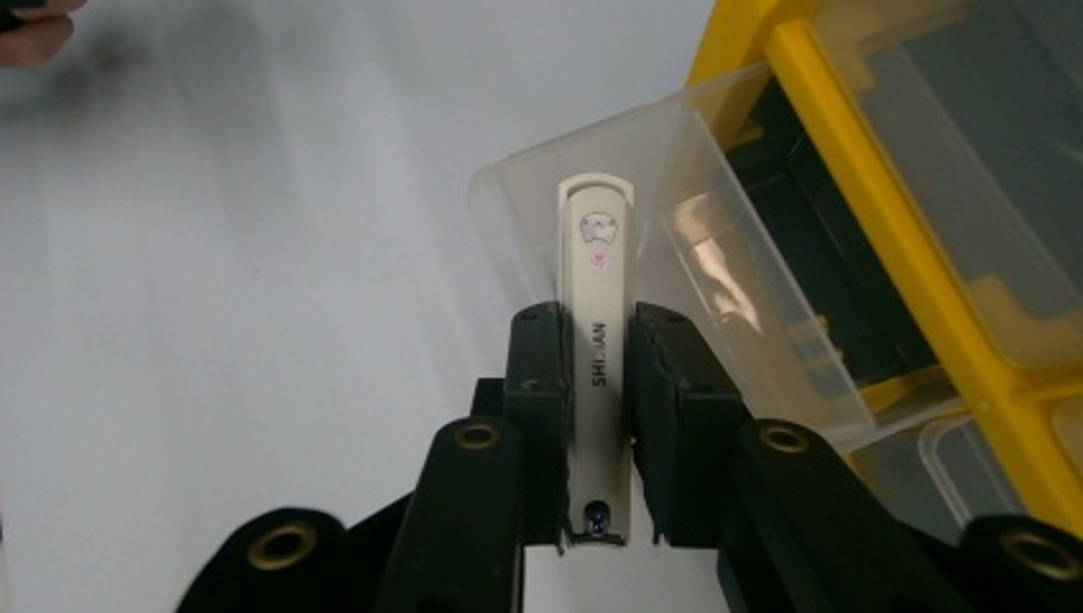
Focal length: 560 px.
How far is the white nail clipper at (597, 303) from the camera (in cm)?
9.2
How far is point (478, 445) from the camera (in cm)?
6.6
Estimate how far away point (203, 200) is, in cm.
28.0
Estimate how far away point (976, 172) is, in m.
0.131
